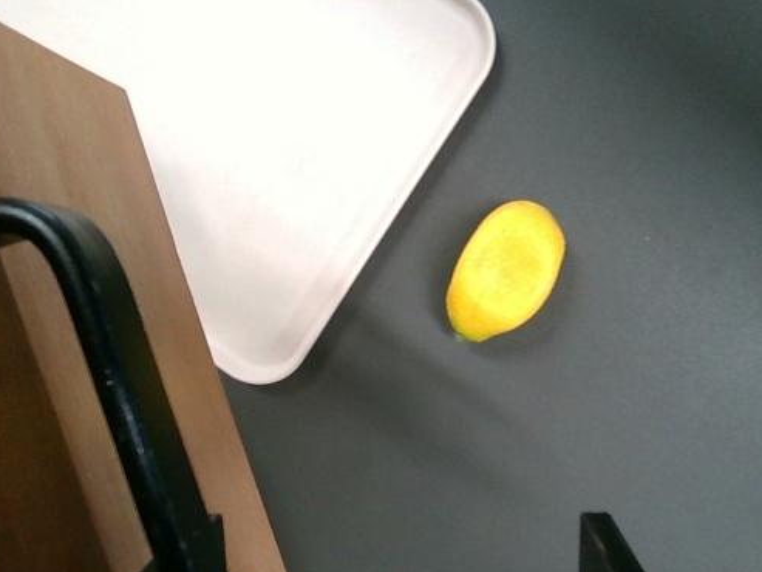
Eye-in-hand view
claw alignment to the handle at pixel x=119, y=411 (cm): left by 5 / up by 4
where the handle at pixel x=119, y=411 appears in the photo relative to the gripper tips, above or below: above
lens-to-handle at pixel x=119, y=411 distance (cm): 11
